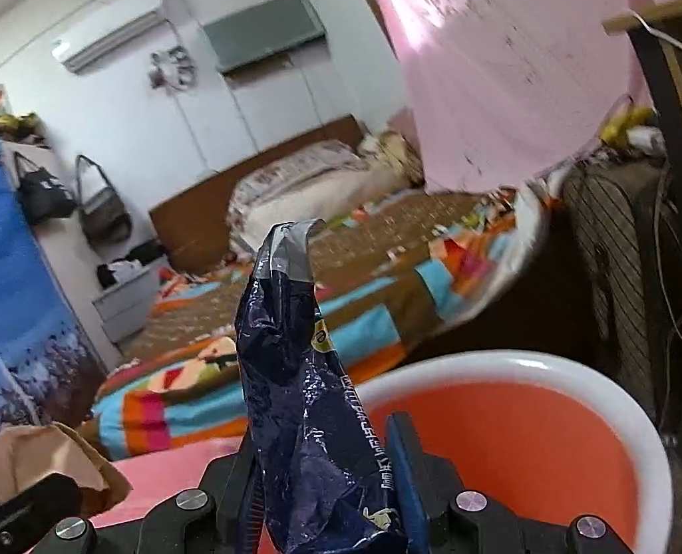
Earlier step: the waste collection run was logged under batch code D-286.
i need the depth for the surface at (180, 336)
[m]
1.21
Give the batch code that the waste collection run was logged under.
The batch code was D-286.
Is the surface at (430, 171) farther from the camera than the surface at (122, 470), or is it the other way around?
surface at (430, 171)
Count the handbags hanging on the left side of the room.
There are two handbags hanging there.
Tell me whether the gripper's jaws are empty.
No, the jaws are holding a crinkled, shiny packet.
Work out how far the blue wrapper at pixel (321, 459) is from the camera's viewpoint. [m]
0.09
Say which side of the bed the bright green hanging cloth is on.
The hanging cloth is pink, not green; it's on the right.
